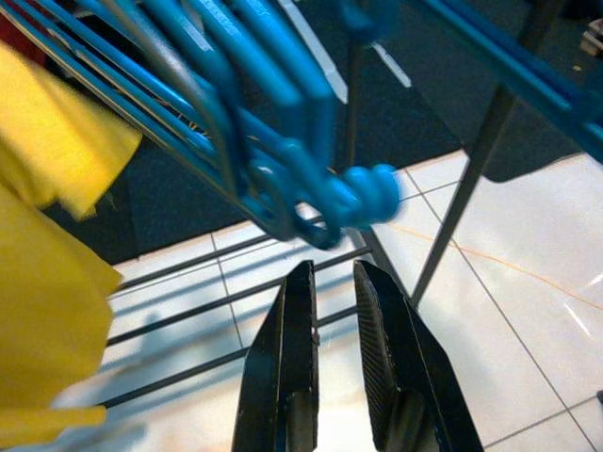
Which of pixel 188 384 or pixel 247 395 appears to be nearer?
pixel 247 395

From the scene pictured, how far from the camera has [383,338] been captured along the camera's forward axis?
7.7 cm

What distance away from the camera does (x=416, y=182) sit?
100.2cm

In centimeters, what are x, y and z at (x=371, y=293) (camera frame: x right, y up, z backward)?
(1.6, -1.8, -9.1)

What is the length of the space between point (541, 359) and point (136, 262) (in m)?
0.899

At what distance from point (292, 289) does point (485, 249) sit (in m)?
0.902

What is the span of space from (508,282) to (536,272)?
72 mm

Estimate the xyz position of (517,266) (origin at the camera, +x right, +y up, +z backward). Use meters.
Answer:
(0.486, -0.106, -0.856)

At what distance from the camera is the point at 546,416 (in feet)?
2.248

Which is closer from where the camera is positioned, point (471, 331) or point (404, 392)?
point (404, 392)

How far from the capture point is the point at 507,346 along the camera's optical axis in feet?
2.488

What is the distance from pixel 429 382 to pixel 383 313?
0.018 m

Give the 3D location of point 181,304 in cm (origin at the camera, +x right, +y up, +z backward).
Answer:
(-27.1, -19.0, -84.3)

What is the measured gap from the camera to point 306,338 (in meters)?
0.077

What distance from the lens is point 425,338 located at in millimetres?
78

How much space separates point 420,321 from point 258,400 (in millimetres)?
38

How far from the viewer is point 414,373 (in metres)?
0.070

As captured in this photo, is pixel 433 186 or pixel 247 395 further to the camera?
pixel 433 186

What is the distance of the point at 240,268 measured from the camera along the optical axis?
0.888 m

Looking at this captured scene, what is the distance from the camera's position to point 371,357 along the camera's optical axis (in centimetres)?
8.3

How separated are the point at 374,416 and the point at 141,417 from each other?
0.796 m
